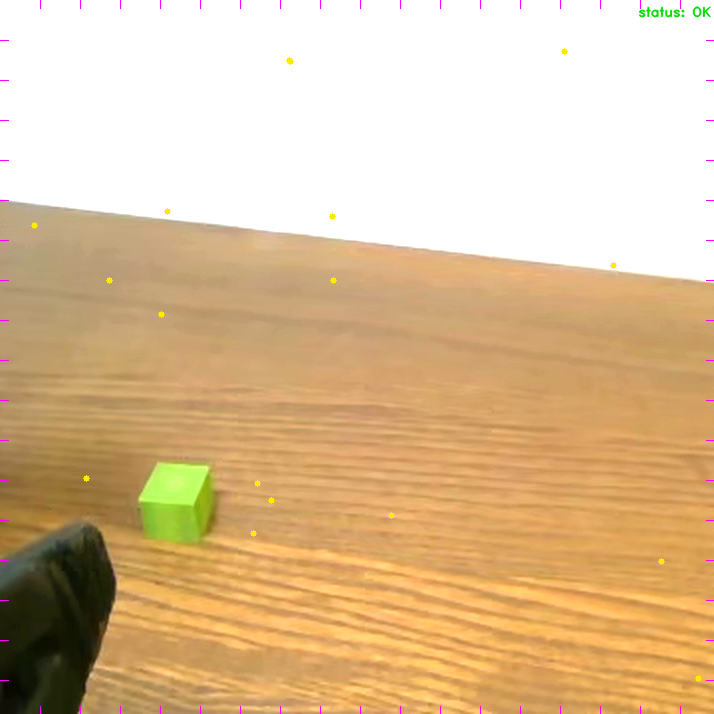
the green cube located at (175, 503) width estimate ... 0.033 meters.
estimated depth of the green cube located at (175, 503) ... 0.305 meters.
